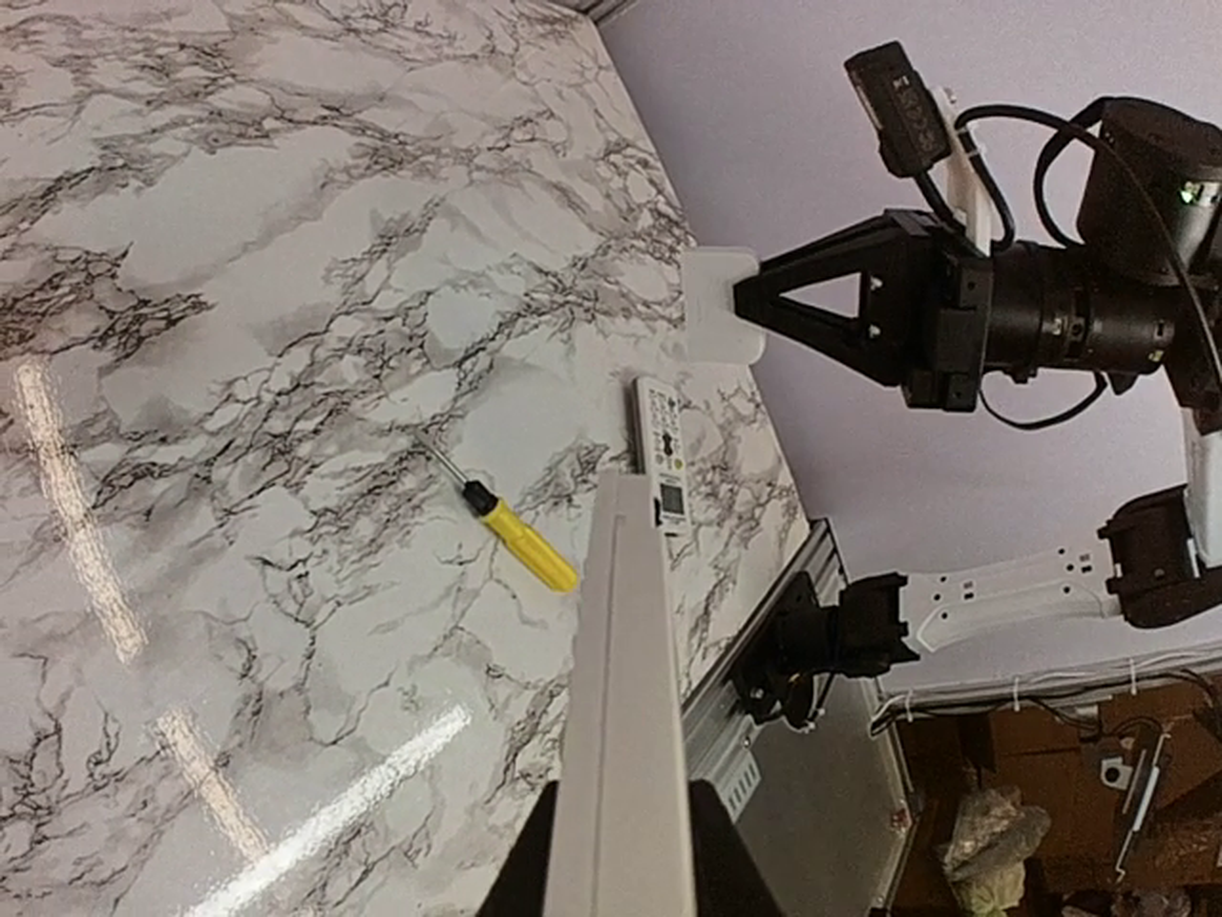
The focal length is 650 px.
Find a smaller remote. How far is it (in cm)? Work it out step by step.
Position in the image: (659, 440)
Edge pixels: (653, 381), (672, 533)
Size in the image = √((672 - 653)² + (533 - 381)²) = 153 px
Actual size ≈ 12.6 cm
Distance = focal length × actual size / size in the image = 650 × 12.6 / 153 = 53.5 cm
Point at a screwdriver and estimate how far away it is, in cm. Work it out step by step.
Position in the image: (524, 543)
Edge pixels: (416, 433), (571, 589)
Size in the image = √((571 - 416)² + (589 - 433)²) = 220 px
Actual size ≈ 14.1 cm
Distance = focal length × actual size / size in the image = 650 × 14.1 / 220 = 41.7 cm
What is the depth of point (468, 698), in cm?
35.3
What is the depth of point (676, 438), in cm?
53.8
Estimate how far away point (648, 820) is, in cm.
6.4
